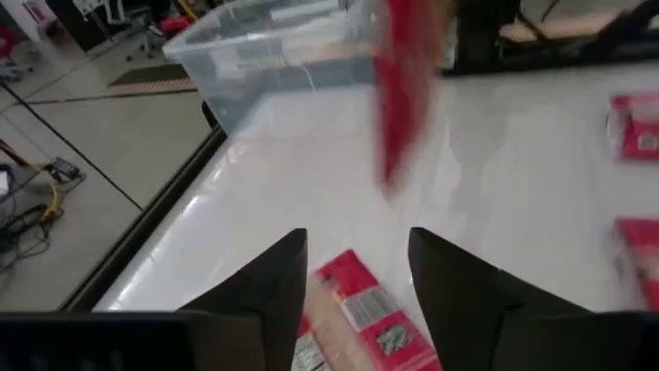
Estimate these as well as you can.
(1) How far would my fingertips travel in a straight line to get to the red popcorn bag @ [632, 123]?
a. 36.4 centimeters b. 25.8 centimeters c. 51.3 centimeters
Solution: a
